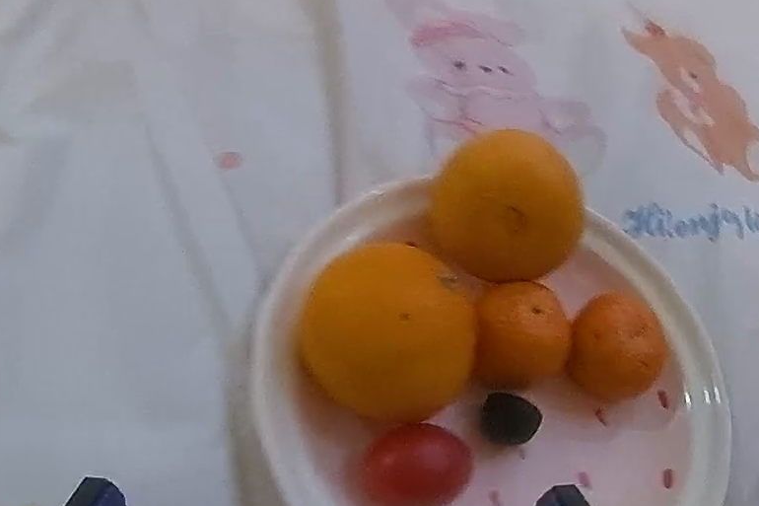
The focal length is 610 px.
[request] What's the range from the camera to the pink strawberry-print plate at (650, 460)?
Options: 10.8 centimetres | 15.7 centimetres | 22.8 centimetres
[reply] 22.8 centimetres
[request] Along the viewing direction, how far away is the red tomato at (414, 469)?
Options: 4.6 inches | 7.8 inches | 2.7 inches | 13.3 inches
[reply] 7.8 inches
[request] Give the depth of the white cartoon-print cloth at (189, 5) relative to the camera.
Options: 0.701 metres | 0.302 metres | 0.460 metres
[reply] 0.302 metres
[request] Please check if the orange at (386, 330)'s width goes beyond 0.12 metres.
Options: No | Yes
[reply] No
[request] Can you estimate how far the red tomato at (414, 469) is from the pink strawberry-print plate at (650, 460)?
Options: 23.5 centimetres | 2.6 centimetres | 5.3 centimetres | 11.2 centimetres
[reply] 11.2 centimetres
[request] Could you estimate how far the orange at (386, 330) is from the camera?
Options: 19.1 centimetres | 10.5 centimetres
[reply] 19.1 centimetres
